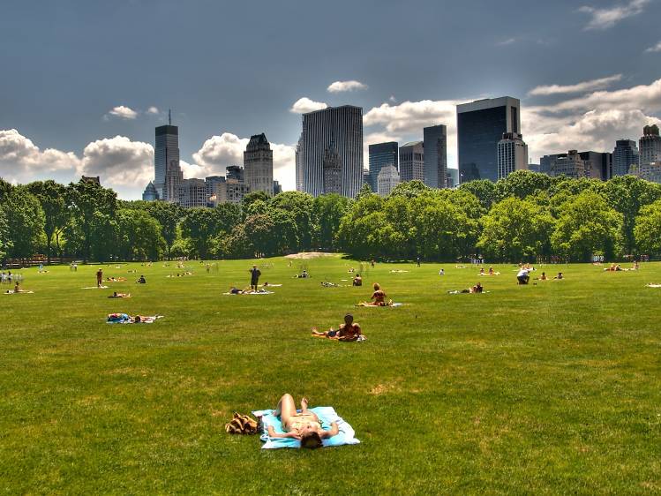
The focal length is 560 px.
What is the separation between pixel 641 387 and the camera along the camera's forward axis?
48.3 feet

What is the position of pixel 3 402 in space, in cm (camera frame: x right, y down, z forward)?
(-828, 392, 1418)

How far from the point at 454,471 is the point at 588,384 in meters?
6.93

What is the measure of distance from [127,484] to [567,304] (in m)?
28.8

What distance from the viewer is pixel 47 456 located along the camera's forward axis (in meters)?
10.9

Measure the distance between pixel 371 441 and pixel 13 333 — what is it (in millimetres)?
20118

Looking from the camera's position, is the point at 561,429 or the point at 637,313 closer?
the point at 561,429

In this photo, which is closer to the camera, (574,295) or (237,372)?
(237,372)

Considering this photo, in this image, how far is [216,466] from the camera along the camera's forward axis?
1053 centimetres

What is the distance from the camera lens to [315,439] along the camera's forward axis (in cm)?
1144

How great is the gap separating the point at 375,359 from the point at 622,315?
1511 cm

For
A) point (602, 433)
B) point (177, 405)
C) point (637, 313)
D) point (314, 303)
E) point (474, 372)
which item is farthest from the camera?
point (314, 303)

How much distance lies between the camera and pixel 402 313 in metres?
30.0

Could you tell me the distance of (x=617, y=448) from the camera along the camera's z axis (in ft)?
36.1

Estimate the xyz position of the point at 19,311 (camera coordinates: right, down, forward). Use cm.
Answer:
(-1889, 385, 3408)

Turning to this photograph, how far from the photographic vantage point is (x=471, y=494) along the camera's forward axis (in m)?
9.28

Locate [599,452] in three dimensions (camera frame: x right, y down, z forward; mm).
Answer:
(5218, 3963, 10854)

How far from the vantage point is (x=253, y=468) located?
10.5 metres

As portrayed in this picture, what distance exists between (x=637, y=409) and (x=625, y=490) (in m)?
4.39

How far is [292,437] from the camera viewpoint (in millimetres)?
11734

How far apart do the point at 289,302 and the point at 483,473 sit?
2792 centimetres

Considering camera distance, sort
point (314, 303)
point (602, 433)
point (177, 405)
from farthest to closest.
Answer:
point (314, 303) → point (177, 405) → point (602, 433)
